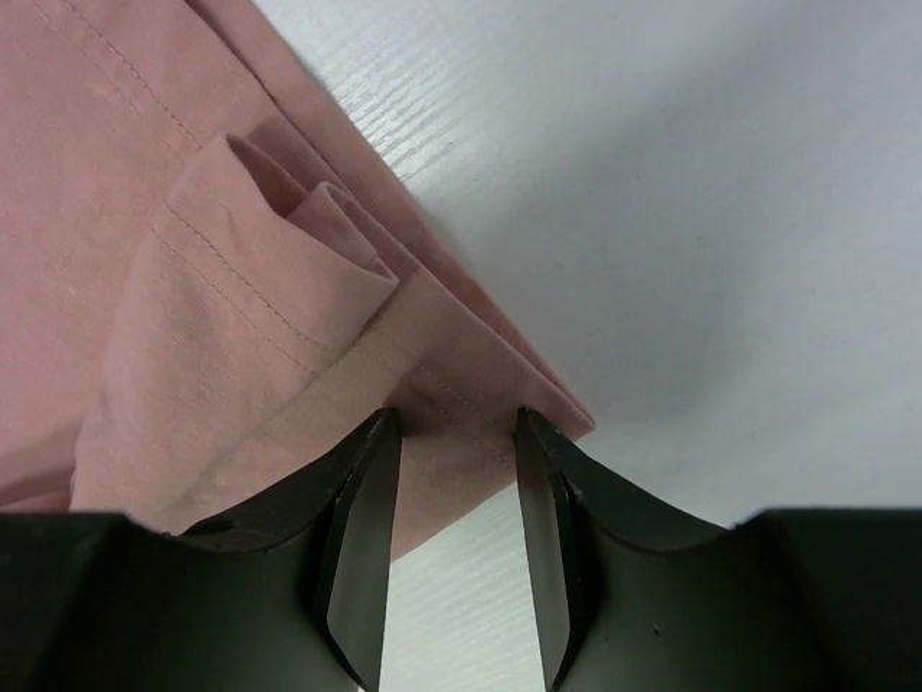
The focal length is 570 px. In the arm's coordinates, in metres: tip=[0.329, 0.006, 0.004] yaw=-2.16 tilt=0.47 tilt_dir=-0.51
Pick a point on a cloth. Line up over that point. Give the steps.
Cloth: at (225, 281)
Spot straight below the gripper: (456, 418)
Offset right in the picture: about -0.054 m
Offset up in the picture: about 0.040 m
Picture right, in the arm's axes = (cos(yaw), sin(yaw)) = (cos(-2.16), sin(-2.16)) = (-0.556, -0.831)
Picture up, in the arm's axes = (-sin(yaw), cos(yaw)) = (0.831, -0.556)
Move = offset right * picture right + offset up * picture up = -0.054 * (-0.556, -0.831) + 0.040 * (0.831, -0.556) = (0.063, 0.023) m
New position = tip + move = (0.329, 0.006) + (0.063, 0.023) = (0.392, 0.029) m
Length of the move = sqrt(0.063^2 + 0.023^2) = 0.067 m
Already lined up (within 0.02 m)? 0.067 >= 0.02, so no
